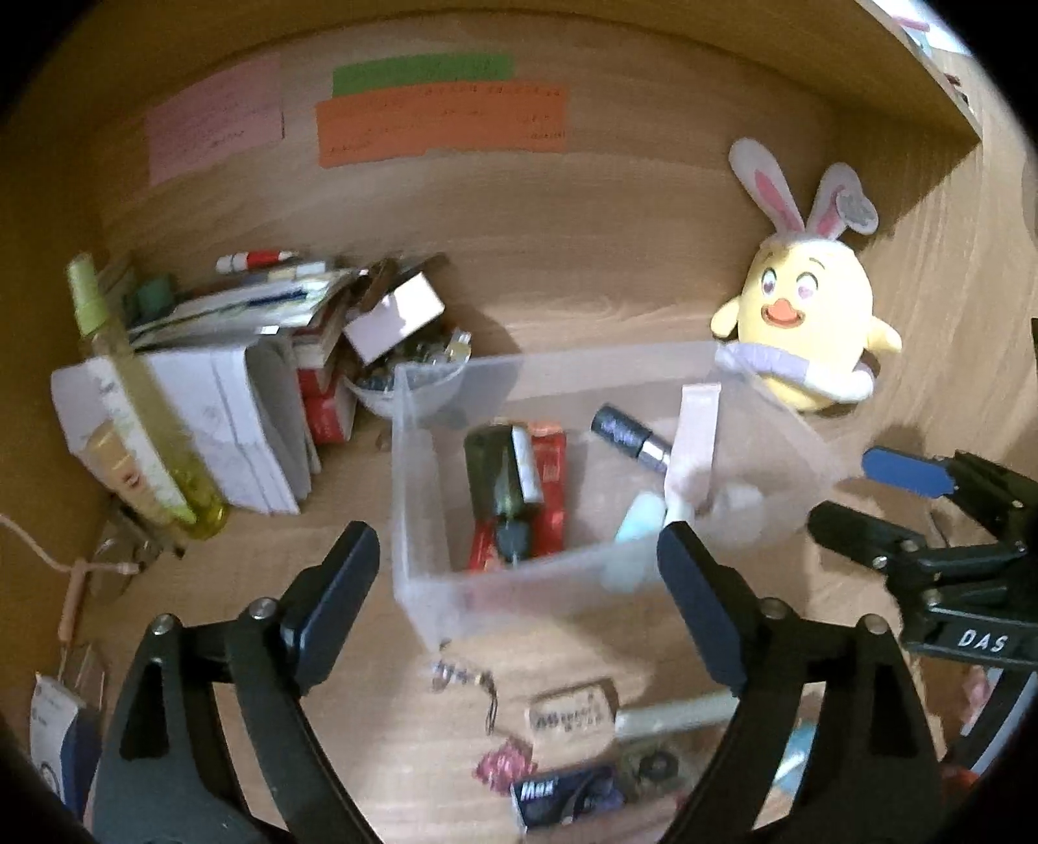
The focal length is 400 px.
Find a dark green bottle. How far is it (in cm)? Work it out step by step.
Pixel: (506, 493)
Edges: (471, 499), (540, 487)
Apparent size = sqrt((540 - 471)^2 + (499 - 487)^2) = 70 px
Physical size: about 3.9 cm
Depth = focal length * physical size / apparent size = 400 * 3.9 / 70 = 22.3 cm
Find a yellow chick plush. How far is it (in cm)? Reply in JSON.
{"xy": [802, 311], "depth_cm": 28.2}
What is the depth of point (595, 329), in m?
0.400
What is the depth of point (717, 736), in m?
0.138
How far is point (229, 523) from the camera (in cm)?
23.9
